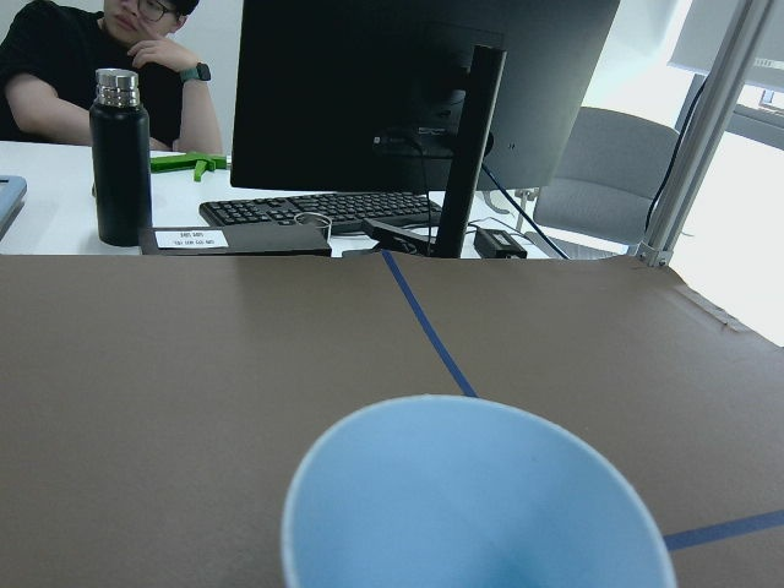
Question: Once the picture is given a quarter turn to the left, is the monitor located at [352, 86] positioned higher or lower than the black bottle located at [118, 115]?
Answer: higher

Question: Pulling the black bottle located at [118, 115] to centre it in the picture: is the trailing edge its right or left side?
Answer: left

